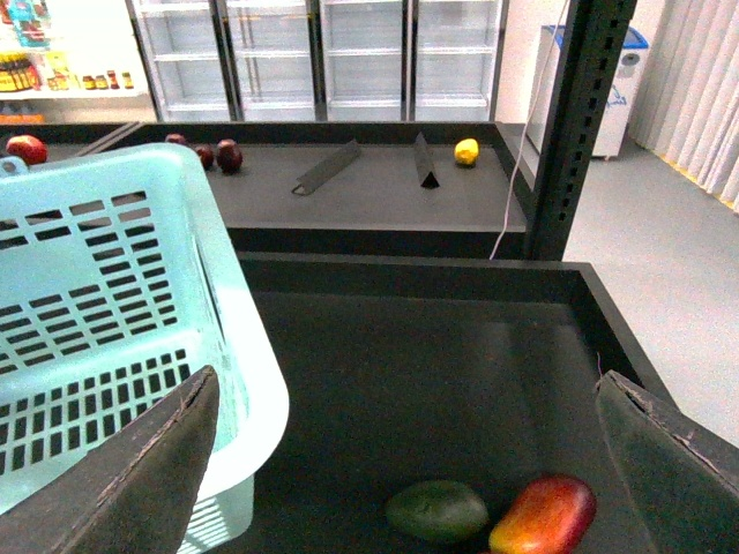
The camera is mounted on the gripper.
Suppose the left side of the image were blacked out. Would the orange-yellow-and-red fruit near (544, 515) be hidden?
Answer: no
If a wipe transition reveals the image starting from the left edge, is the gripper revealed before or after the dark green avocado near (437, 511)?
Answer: before
